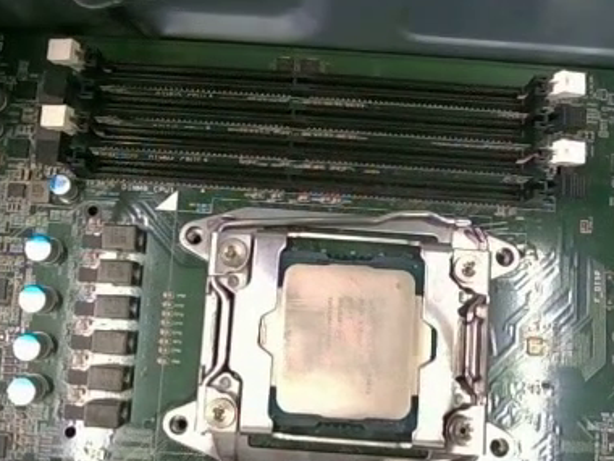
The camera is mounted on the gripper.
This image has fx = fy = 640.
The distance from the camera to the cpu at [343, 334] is eighteen centimetres.
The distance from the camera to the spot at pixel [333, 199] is twenty centimetres.
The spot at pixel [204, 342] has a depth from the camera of eighteen centimetres.
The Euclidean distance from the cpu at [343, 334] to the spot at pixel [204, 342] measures four centimetres.
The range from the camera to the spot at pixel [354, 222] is nineteen centimetres.
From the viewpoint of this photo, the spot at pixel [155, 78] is twenty centimetres away.
